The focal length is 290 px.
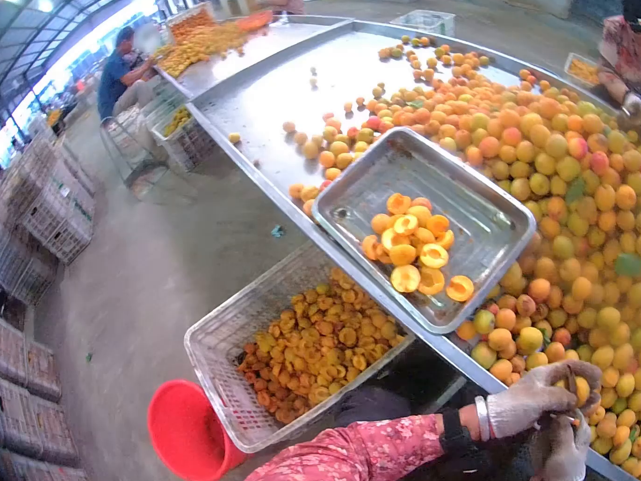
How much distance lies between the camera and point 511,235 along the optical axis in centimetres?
41.3

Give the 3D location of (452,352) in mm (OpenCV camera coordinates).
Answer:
(187, 169, 367)

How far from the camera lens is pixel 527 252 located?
38.9 centimetres

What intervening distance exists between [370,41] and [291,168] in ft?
3.11

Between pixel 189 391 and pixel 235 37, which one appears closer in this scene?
pixel 189 391

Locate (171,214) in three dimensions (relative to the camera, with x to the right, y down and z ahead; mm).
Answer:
(-820, -127, 1418)

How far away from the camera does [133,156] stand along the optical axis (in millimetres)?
1763

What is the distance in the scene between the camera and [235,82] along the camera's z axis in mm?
1199

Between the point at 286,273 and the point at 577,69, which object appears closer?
the point at 286,273

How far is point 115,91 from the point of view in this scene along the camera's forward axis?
1664 mm

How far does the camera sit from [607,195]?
279 mm

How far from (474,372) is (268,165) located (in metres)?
0.70

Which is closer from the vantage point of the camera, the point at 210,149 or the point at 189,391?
the point at 189,391

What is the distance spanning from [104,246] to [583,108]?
6.883 feet

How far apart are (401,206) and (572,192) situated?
31.8 cm

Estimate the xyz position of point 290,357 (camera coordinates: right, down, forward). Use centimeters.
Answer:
(-9.4, 34.1, 79.4)

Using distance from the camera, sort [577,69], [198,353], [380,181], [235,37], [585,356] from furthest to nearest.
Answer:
[235,37], [577,69], [198,353], [380,181], [585,356]

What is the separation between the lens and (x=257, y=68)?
4.072 feet

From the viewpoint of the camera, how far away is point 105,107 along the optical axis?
159.4 cm

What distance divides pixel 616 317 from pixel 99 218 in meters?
2.31

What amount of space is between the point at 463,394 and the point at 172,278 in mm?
1195

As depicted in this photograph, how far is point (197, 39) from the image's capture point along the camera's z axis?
1.96 meters

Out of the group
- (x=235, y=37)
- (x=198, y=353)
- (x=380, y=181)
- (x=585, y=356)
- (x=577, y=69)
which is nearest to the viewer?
(x=585, y=356)
